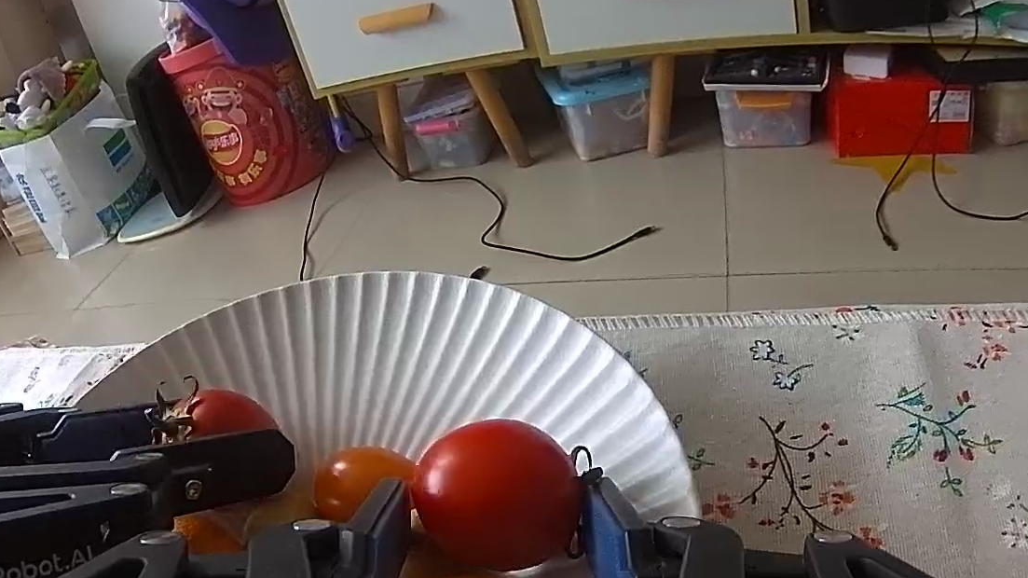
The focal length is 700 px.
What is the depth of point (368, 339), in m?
0.23
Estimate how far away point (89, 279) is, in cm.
128.3
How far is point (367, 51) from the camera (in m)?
0.99
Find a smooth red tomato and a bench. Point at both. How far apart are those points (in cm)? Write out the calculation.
Smooth red tomato: pixel (499, 492), depth ≈ 12.7 cm
Bench: pixel (963, 446), depth ≈ 17.2 cm
Offset across the image ≈ 14.1 cm
Depth offset = 17.2 − 12.7 = 4.5 cm
Total distance = √(offset across the image² + depth offset²) = √(14.1² + 4.5²) = 14.8 cm
